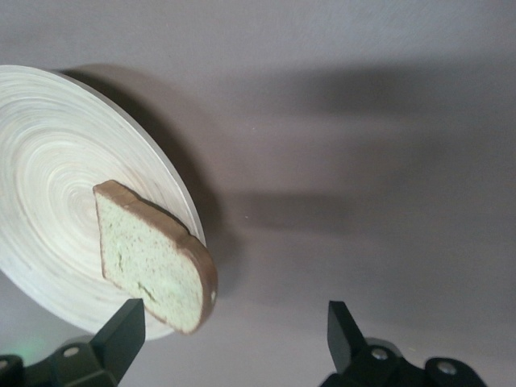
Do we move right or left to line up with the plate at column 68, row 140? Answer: Left, as far as I can tell.
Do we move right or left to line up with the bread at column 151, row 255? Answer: Left, as far as I can tell.
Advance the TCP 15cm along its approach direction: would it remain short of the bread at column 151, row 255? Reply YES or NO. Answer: NO
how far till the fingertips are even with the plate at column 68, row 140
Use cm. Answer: Around 14.2cm to go.
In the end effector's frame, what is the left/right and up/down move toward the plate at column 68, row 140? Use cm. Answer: Move the gripper 16.8cm left and 9.5cm up.
